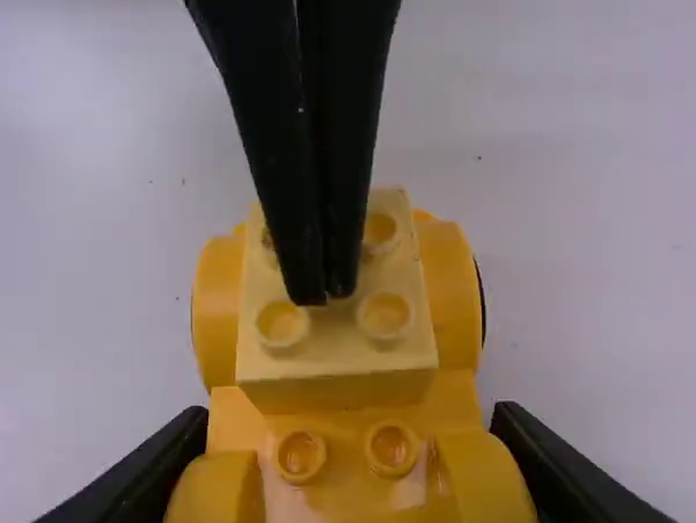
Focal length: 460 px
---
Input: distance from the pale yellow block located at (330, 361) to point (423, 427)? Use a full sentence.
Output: The vector from the pale yellow block located at (330, 361) to point (423, 427) has a length of 25 millimetres.
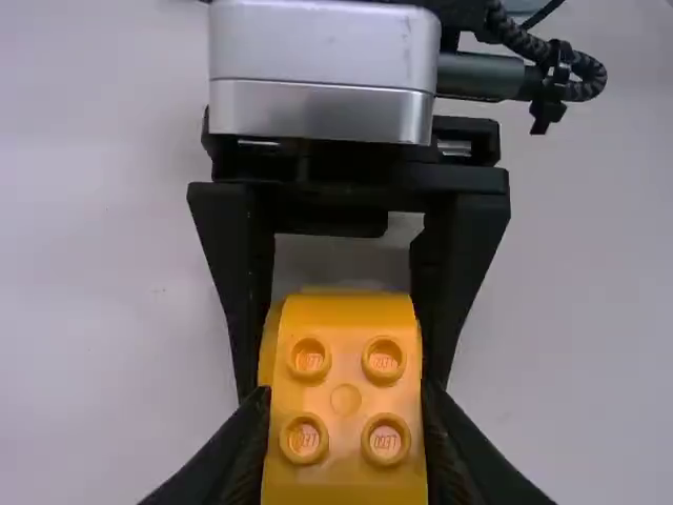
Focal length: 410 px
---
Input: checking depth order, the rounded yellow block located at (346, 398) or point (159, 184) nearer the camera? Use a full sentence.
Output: Looking at the rounded yellow block located at (346, 398) and point (159, 184), the camera sits closer to the rounded yellow block located at (346, 398).
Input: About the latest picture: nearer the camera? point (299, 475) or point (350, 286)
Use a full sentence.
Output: When point (299, 475) and point (350, 286) are compared by distance to the camera, the closer is point (299, 475).
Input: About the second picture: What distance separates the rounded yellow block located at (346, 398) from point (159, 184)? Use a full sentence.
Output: The straight-line distance between the rounded yellow block located at (346, 398) and point (159, 184) is 193 millimetres.
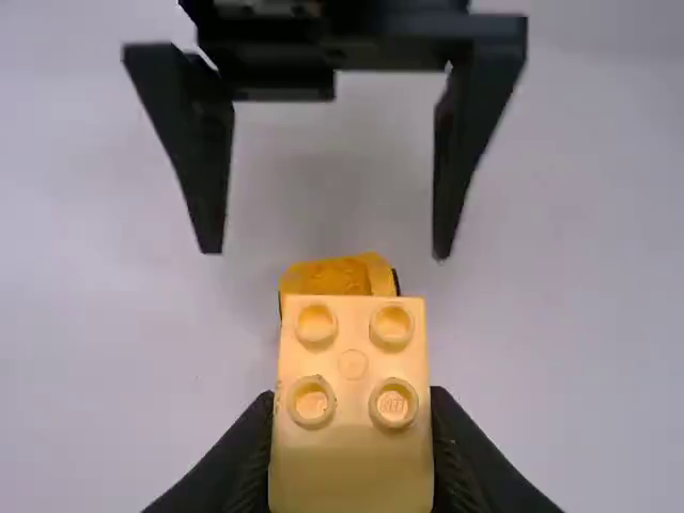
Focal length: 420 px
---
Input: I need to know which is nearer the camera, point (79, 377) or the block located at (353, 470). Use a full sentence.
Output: Of point (79, 377) and the block located at (353, 470), the lower depth value goes to the block located at (353, 470).
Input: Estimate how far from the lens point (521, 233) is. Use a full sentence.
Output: In this image, the depth of point (521, 233) is roughly 243 millimetres.
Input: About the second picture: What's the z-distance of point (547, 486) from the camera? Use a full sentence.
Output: The depth of point (547, 486) is 144 millimetres.
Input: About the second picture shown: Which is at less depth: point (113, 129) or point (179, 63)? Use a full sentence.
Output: Comparing how far point (113, 129) and point (179, 63) are from the camera, the nearer is point (113, 129).
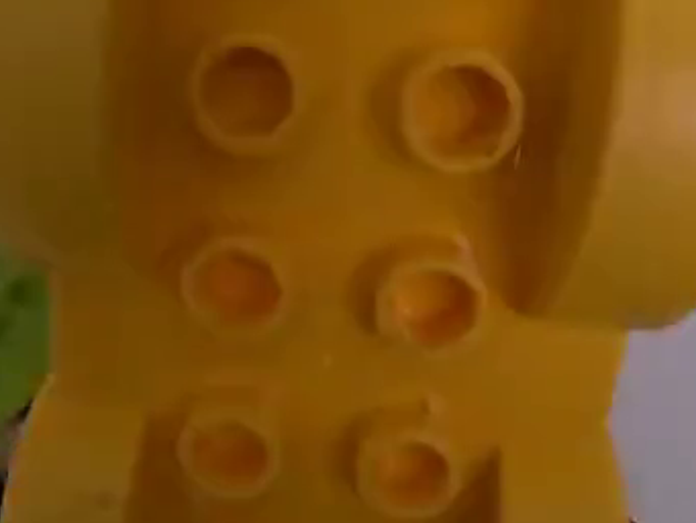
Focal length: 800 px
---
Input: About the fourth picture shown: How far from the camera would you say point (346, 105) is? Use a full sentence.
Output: The distance from the camera to point (346, 105) is 65 millimetres.
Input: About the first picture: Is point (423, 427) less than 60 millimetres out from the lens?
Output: No
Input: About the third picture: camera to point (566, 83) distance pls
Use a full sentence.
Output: Point (566, 83) sits 300 millimetres from the camera.
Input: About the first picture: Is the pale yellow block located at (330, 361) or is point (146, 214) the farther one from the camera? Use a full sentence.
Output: Of the pale yellow block located at (330, 361) and point (146, 214), the more remote from the camera is point (146, 214).
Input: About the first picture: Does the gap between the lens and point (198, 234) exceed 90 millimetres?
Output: Yes
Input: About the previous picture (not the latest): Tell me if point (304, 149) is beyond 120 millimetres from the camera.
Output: Yes
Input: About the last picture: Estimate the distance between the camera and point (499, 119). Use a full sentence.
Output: Along the camera's viewing axis, point (499, 119) is 63 millimetres out.
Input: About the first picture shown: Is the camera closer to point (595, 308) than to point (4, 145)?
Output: Yes
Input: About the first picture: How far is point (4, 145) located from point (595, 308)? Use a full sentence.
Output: A straight line from point (4, 145) to point (595, 308) would be 195 millimetres long.
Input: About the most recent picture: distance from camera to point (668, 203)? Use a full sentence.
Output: The distance between the camera and point (668, 203) comes out to 59 millimetres.
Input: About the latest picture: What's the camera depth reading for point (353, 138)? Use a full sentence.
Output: From where the picture was taken, point (353, 138) is about 65 millimetres away.
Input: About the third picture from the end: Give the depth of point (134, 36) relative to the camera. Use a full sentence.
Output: Along the camera's viewing axis, point (134, 36) is 333 millimetres out.
